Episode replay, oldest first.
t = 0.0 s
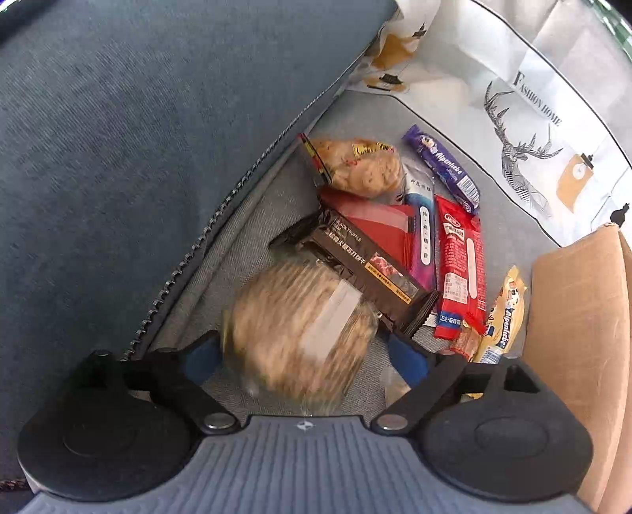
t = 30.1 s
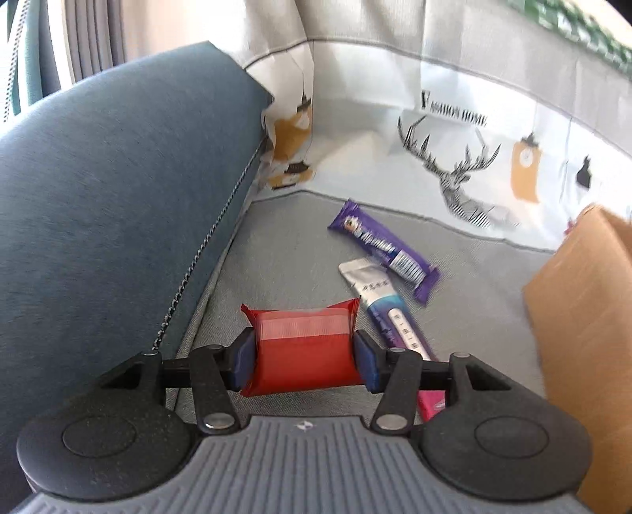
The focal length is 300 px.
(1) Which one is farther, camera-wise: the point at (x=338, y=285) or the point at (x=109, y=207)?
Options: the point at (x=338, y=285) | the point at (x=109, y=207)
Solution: the point at (x=338, y=285)
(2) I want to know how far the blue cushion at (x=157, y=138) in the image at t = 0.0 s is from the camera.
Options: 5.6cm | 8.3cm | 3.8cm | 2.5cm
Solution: 8.3cm
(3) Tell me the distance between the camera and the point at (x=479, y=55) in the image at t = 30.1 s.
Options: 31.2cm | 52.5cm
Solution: 31.2cm
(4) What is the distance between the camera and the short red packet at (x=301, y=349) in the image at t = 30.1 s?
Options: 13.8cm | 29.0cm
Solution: 13.8cm
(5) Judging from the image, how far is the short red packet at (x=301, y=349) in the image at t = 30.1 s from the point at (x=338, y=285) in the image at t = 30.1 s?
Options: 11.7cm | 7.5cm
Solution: 11.7cm
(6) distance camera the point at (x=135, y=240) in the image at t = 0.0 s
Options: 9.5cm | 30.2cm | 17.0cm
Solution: 9.5cm
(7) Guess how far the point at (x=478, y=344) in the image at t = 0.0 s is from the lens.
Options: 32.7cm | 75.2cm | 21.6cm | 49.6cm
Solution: 21.6cm
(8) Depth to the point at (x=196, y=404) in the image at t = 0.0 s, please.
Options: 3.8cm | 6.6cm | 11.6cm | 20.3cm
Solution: 6.6cm
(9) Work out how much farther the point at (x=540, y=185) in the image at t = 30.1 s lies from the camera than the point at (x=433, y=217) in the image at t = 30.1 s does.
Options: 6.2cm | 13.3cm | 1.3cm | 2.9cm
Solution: 6.2cm
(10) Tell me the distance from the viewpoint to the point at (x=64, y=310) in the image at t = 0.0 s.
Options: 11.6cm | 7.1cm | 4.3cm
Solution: 7.1cm
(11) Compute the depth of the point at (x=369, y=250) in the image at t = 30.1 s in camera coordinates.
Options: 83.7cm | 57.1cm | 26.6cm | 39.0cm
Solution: 26.6cm
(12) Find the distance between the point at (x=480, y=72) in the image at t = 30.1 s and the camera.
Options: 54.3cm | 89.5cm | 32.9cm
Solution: 32.9cm
